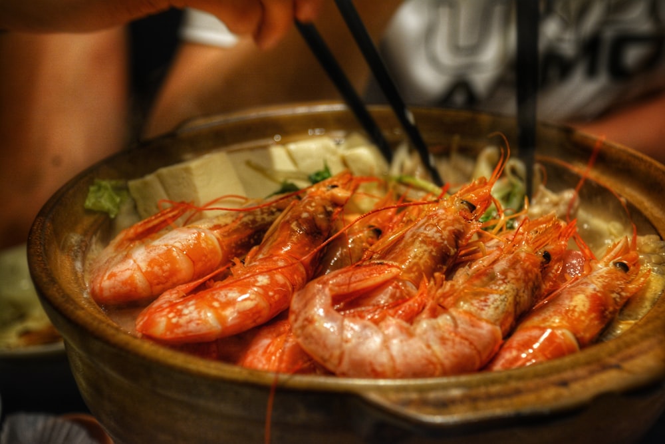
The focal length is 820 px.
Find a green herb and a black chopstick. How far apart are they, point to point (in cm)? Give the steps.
Green herb: at (106, 196), depth ≈ 43.4 cm
Black chopstick: at (344, 86), depth ≈ 48.5 cm
Difference across the image ≈ 14.2 cm
Depth difference = 48.5 - 43.4 = 5.1 cm
Straight-line distance = √(difference across the image² + depth difference²) = √(14.2² + 5.1²) = 15.1 cm
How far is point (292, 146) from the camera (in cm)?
50.3
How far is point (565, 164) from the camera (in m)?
0.468
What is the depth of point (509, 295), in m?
0.362
